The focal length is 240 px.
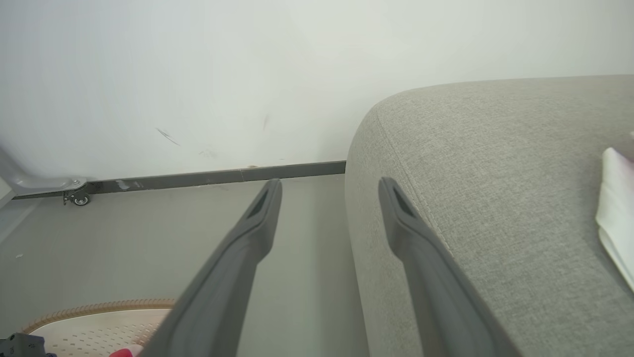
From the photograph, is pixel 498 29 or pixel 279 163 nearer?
pixel 498 29

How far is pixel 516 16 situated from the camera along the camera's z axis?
50.1cm

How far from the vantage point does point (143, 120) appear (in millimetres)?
625

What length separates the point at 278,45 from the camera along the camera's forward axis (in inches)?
20.70

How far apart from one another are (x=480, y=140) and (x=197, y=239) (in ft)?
2.035

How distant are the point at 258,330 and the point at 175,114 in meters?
0.535

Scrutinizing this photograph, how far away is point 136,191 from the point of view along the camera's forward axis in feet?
2.509

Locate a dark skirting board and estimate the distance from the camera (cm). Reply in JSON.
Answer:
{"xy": [223, 176], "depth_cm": 75.4}

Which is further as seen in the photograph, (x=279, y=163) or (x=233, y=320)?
(x=279, y=163)

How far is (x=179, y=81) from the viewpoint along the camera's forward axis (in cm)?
56.5

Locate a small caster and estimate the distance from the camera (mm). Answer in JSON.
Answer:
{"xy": [79, 198], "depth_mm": 721}

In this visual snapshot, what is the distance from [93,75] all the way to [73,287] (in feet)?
1.587

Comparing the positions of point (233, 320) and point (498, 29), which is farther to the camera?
point (498, 29)

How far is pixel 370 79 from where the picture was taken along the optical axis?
584 mm

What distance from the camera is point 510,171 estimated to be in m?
0.192

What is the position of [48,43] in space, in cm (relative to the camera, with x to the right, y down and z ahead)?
(-57.3, -28.8, 49.4)

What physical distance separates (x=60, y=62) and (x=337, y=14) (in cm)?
61.9

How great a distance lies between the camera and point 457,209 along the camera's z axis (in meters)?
0.187

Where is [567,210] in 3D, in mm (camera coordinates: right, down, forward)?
(168, 22, 157)
